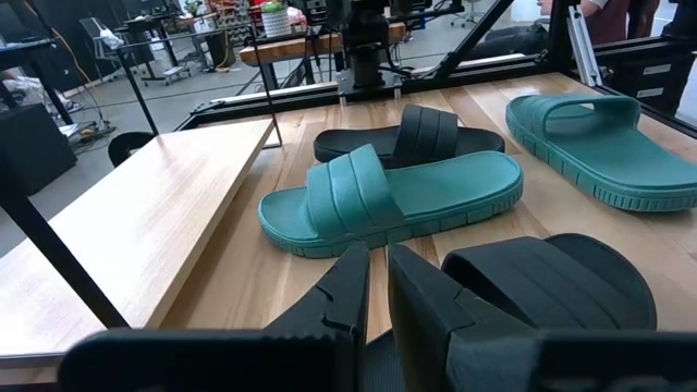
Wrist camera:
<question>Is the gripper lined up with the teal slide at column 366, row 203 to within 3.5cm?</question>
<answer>nope</answer>
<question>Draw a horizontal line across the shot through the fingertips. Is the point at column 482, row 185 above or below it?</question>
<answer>above</answer>
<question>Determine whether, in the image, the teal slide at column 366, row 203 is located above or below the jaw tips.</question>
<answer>above</answer>
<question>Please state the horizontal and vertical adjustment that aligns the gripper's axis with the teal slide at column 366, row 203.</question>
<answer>right 0.3cm, down 5.1cm</answer>
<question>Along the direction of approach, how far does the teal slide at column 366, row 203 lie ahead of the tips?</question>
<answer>18.7cm</answer>
